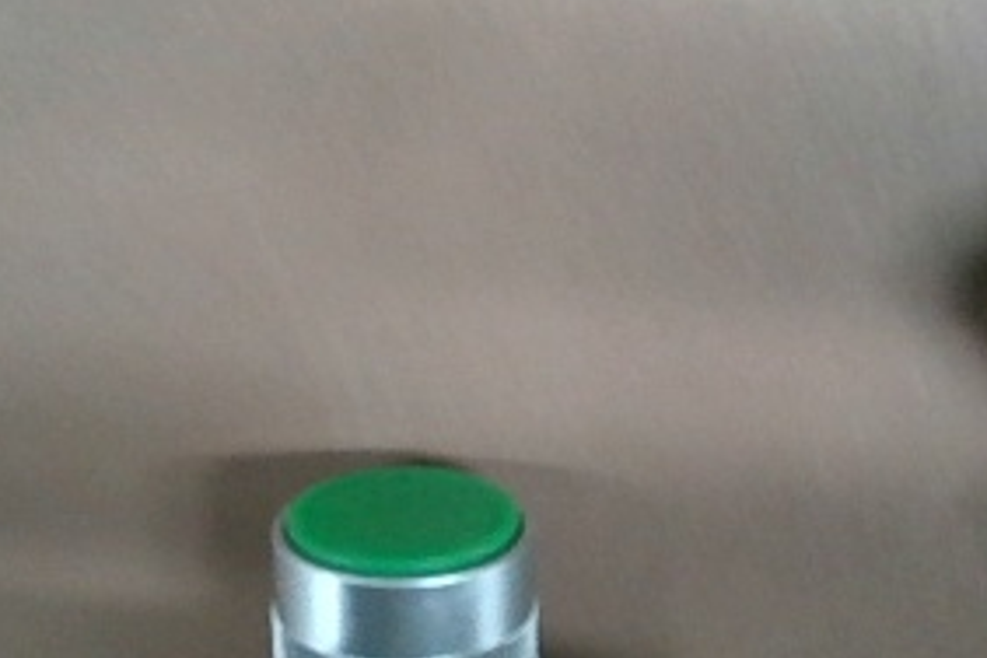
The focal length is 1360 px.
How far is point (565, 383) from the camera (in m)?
0.151
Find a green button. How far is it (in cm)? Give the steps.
Pixel: (379, 523)
Edges: (285, 521), (523, 521)
Span in pixels = 523 - 285 = 238 px
Real span ≈ 2.5 cm
Distance from the camera = focal length · real span / span in pixels = 1360 · 2.5 / 238 = 14.3 cm
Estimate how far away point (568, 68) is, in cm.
14.0
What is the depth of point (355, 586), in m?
0.131
